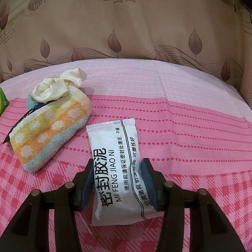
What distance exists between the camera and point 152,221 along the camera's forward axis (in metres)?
0.081

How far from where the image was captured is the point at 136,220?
0.077m

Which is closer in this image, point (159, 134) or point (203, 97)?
point (159, 134)

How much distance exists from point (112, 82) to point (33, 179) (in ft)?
0.732

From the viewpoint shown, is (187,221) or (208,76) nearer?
(187,221)

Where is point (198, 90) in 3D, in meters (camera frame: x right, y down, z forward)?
(0.169, -0.083, 0.235)

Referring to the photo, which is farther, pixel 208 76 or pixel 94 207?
pixel 208 76

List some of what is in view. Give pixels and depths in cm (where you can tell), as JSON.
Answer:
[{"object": "white plastic sealing-clay packet", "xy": [117, 170], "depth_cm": 10.0}, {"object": "beige leaf-printed curtain", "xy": [139, 29]}]

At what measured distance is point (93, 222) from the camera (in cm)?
7.6

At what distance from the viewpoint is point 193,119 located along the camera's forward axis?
0.171 m

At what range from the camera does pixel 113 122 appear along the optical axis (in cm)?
13.6

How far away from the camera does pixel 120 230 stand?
0.247 ft

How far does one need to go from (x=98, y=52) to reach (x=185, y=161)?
382 millimetres

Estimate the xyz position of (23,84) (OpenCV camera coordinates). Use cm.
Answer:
(-34.6, -15.0, 27.8)

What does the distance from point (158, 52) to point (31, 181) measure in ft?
1.360

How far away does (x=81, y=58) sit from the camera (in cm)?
34.7

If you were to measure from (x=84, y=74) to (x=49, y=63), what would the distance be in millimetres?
340

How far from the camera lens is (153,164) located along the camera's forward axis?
121 mm
